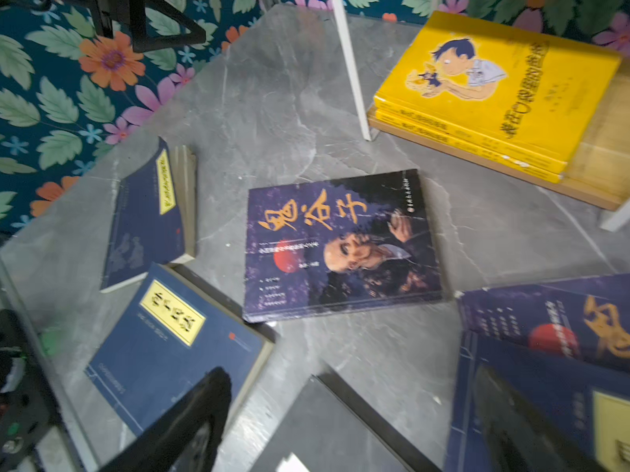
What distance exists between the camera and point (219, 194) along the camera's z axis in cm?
41.5

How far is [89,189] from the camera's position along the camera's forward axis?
0.52 meters

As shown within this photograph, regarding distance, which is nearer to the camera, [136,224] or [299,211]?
[299,211]

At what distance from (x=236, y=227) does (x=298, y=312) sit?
0.15 metres

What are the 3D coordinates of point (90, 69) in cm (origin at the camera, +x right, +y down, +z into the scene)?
(-41.5, -29.4, 54.9)

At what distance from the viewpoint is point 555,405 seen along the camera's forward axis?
0.558 ft

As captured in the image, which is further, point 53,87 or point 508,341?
point 53,87

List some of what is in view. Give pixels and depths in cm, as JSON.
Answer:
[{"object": "black wolf-eye book", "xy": [322, 429], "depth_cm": 22.6}]

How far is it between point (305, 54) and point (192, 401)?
577mm

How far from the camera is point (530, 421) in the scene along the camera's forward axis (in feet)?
0.21

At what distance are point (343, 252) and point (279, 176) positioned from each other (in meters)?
0.16

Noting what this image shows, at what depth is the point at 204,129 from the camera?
0.50 m

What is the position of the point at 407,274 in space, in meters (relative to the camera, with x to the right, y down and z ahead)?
(0.095, 0.037, 0.261)

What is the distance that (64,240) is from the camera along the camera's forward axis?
473 millimetres

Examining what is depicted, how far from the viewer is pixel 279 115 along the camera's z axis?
0.46 meters

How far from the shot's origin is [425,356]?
9.39 inches

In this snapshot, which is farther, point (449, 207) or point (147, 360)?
point (147, 360)

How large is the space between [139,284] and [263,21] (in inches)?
23.34
